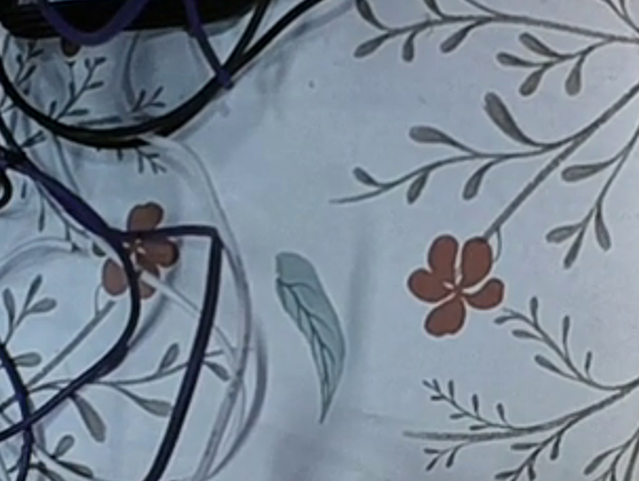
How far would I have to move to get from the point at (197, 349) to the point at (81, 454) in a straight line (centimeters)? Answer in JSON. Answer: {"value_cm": 3.5}
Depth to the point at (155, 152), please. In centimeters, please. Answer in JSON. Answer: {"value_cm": 14.1}
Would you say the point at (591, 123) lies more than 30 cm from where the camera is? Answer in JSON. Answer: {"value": false}
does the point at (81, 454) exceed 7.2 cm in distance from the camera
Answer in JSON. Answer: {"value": true}
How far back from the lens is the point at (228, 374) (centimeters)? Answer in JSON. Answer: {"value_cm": 13.7}
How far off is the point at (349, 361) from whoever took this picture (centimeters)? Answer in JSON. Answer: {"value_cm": 13.5}
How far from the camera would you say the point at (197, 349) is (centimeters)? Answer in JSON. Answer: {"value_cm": 13.7}
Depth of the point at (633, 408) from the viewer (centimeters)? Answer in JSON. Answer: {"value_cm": 12.8}
